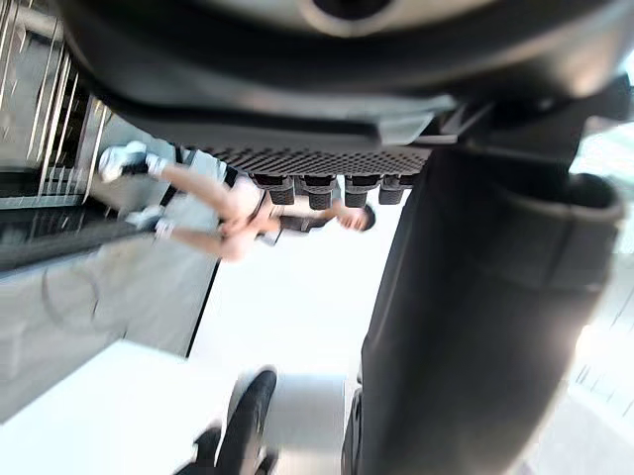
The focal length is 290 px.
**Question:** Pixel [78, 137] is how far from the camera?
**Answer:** roughly 52.7 cm

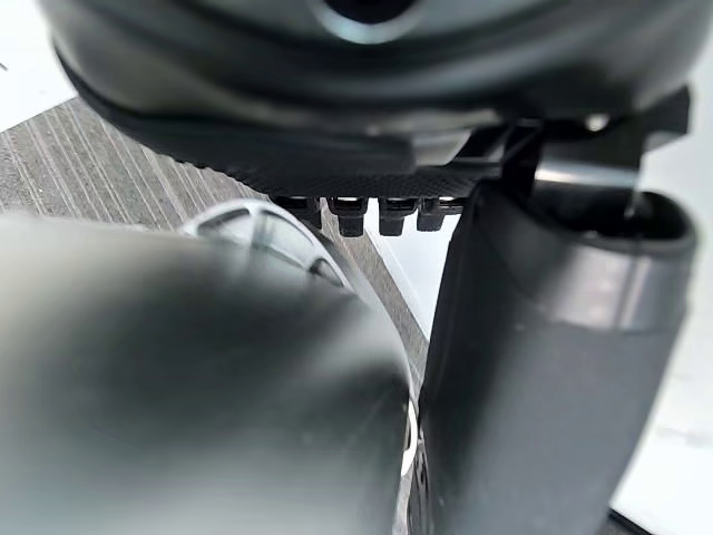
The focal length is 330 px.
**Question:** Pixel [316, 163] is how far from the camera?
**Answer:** roughly 5.8 cm

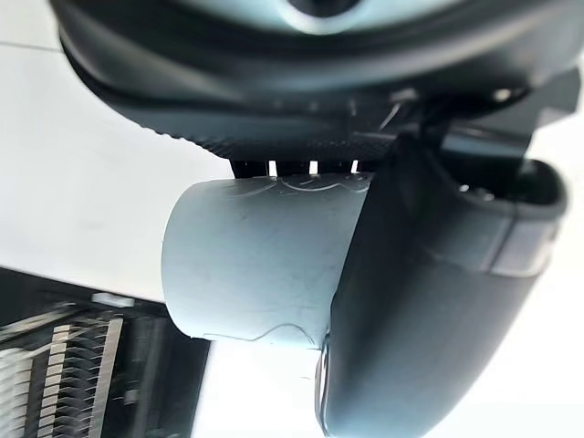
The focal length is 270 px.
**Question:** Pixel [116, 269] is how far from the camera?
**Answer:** roughly 52.2 cm

